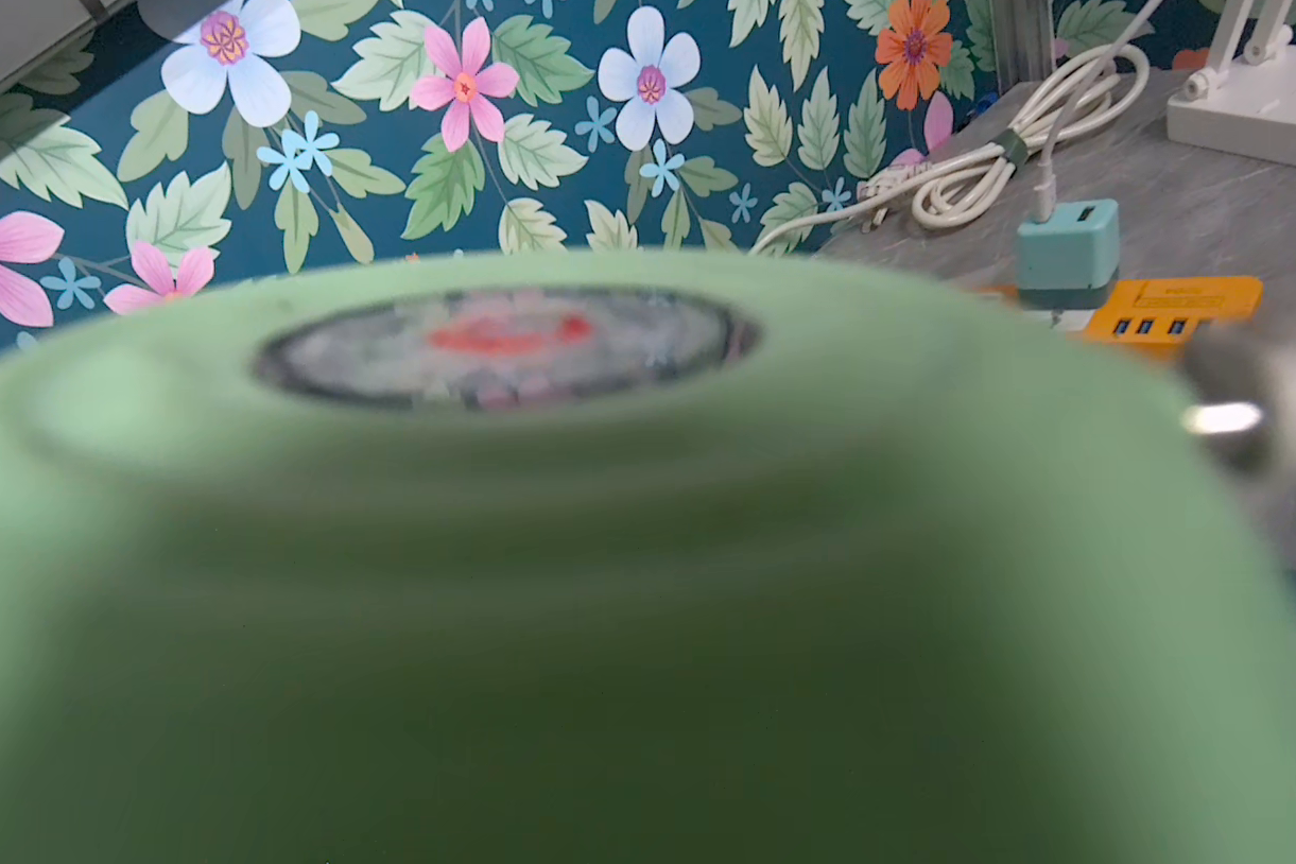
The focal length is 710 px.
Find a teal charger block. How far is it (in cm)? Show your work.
Pixel: (1064, 246)
Opposite edges: (1066, 204), (1069, 289)
Size in pixels = sqrt((1069 - 1066)^2 + (289 - 204)^2) = 85 px
Real size ≈ 4.4 cm
Distance from the camera = focal length * real size / size in pixels = 710 * 4.4 / 85 = 36.8 cm
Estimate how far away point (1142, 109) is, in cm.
55.0
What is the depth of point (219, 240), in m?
0.460
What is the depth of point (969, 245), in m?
0.521
